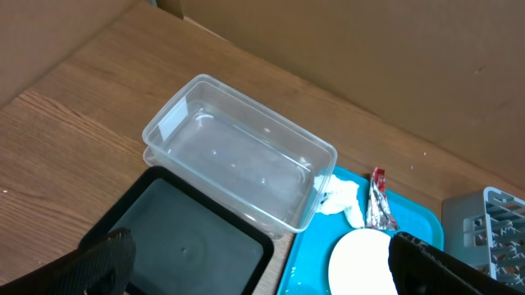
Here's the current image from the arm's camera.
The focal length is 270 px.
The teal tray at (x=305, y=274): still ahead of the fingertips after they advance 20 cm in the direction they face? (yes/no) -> yes
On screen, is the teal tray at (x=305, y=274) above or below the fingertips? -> below
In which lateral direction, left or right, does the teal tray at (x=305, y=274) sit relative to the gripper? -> right
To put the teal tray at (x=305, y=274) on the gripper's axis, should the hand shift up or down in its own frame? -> down
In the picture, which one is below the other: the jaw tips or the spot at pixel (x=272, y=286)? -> the spot at pixel (x=272, y=286)
